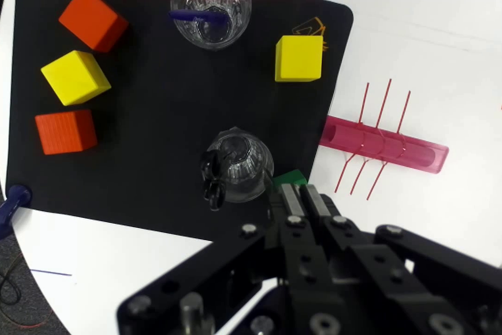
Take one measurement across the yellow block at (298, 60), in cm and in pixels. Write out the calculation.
Actual size ≈ 5.3 cm
Opposite edges: (298, 81), (299, 35)
Apparent size = sqrt((299 - 298)^2 + (81 - 35)^2) = 46 px
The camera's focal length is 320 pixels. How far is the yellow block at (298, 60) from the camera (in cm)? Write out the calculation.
Distance = focal length * actual size / apparent size = 320 * 5.3 / 46 = 36.9 cm
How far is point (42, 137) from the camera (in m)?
0.40
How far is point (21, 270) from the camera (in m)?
1.30
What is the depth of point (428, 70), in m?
0.45
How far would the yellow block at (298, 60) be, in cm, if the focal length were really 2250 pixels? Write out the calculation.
Distance = focal length * actual size / apparent size = 2250 * 5.3 / 46 = 259.2 cm
